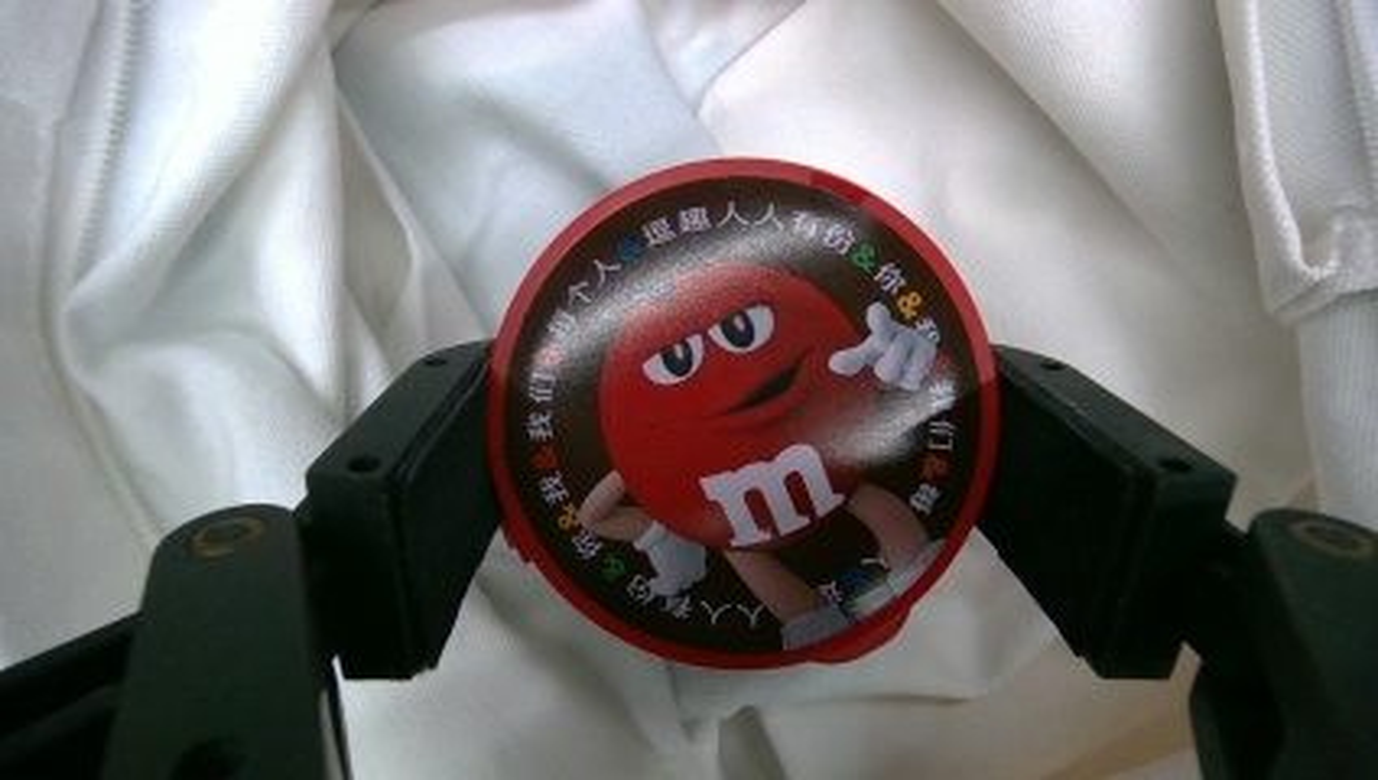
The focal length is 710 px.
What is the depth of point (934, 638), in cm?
14.7
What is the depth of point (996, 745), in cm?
14.8
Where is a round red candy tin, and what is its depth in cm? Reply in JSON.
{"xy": [742, 411], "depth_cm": 8.9}
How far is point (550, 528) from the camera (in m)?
0.090
